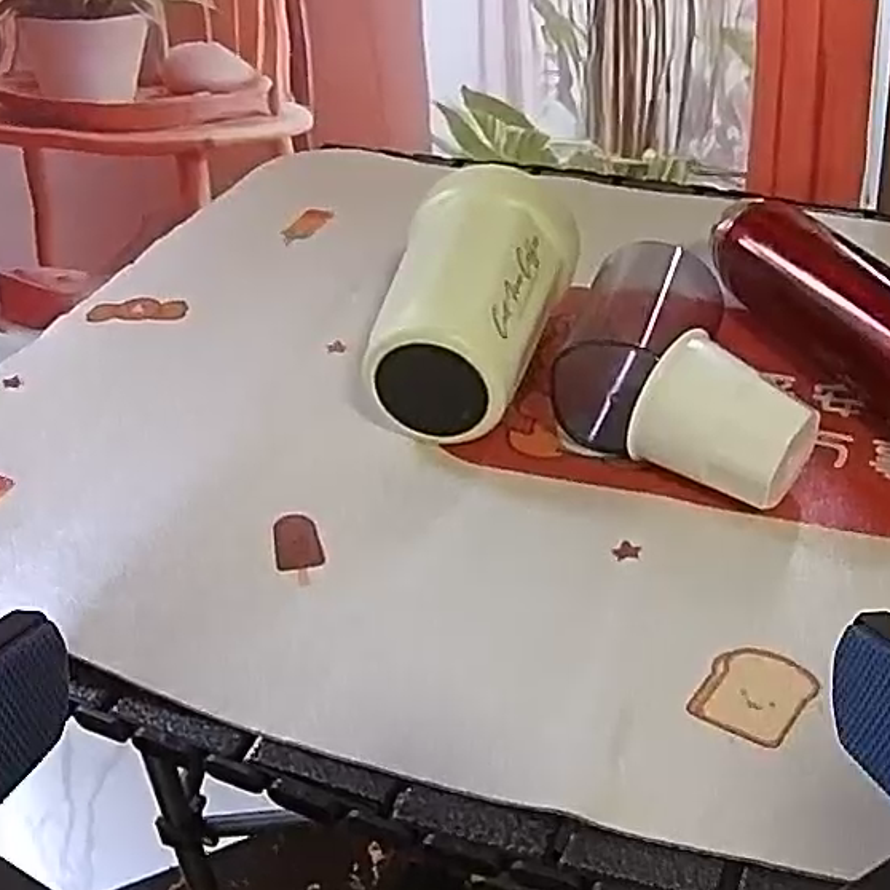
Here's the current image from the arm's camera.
> Could a parallel gripper set to 3 inches close around the white paper cup at (707, 421)?
yep
> How much does the white paper cup at (707, 421) measure along its longest side?
2.9 inches
